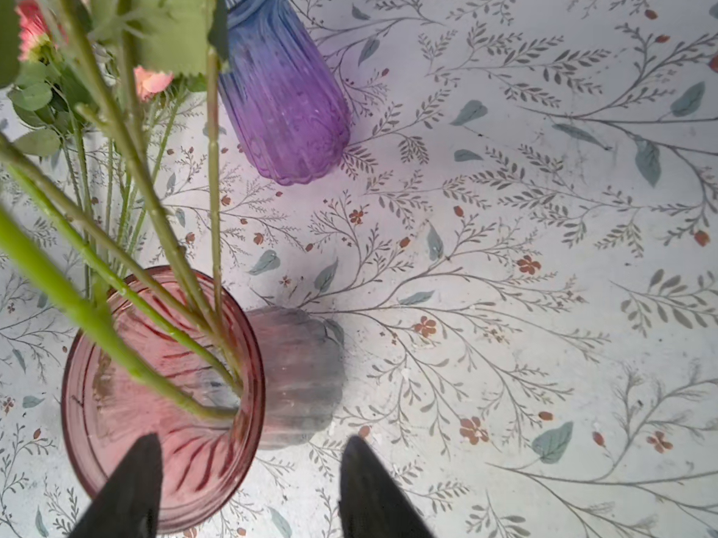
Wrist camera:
how far away is the surface at (x=672, y=37) from the camera in this shot
Use centimetres. No need to be exact. Leave out the unit.
=> 39
how far away is the surface at (x=466, y=109) from the camera in this shot
Use centimetres. No need to be exact. Leave out the unit.
=> 40
how far away is the surface at (x=326, y=138) from the camera in this shot
Use centimetres. No need to be exact. Leave out the unit.
=> 34
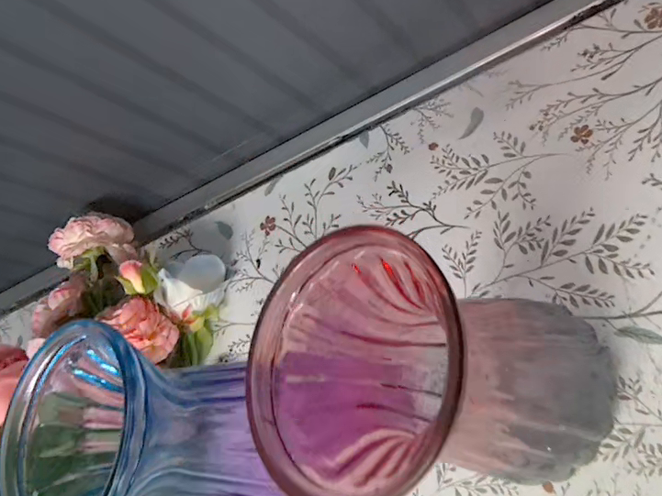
how far away is the surface at (x=504, y=22) from the camera in this shot
Use centimetres. No need to be exact. Leave out the unit.
=> 50
how far away is the surface at (x=544, y=32) from the camera in this shot
Use centimetres. No need to be exact. Leave out the unit.
=> 46
how far away is the surface at (x=355, y=135) from the camera in this shot
Use centimetres. No need to be exact. Leave out the unit.
=> 56
